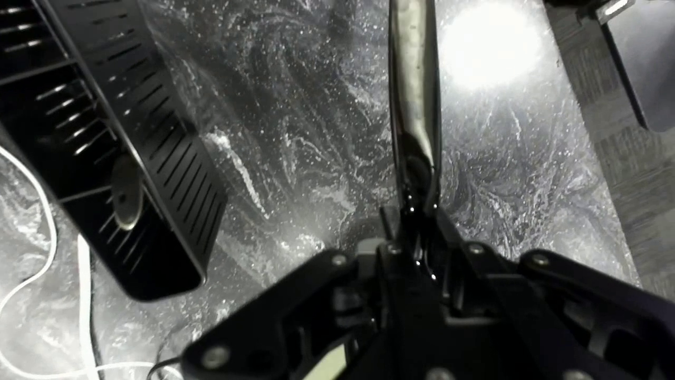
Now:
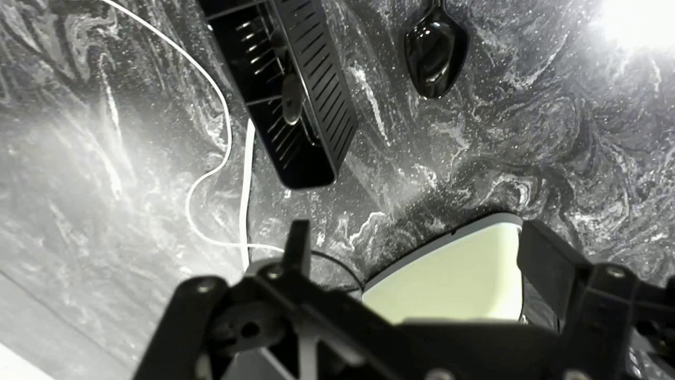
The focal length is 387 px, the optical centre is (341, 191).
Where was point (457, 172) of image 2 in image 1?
[347, 238]
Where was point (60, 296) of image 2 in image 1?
out of view
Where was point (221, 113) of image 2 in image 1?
[37, 201]
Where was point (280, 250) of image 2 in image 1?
[145, 364]
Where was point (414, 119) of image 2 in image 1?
[292, 186]
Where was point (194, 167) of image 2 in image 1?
[2, 276]
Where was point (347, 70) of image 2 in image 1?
[206, 137]
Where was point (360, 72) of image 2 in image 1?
[223, 138]
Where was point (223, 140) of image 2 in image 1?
[43, 236]
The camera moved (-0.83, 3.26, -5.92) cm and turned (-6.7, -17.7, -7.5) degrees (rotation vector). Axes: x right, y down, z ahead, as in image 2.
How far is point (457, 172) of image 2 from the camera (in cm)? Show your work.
Same point in image 1: (347, 238)
Lens distortion: small
Corrected for the turn = (347, 238) rotated by (6.7, 17.7, 7.5) degrees = (467, 202)
Disparity in y = 202 − 172 = 30 px
Pixels from centre = 202 − 191 = 11 px
Depth = (focal length × move down − pixels from centre × move ahead) ÷ disparity = (387 × 3.26 − 11 × (-5.92)) ÷ 30 = (1261.62 − (-65.12)) ÷ 30 = 1326.74 ÷ 30 = 44.2 cm
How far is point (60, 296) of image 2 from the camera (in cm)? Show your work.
Same point in image 1: out of view, so can't triangulate
Estimated depth ≈ 93.9 cm
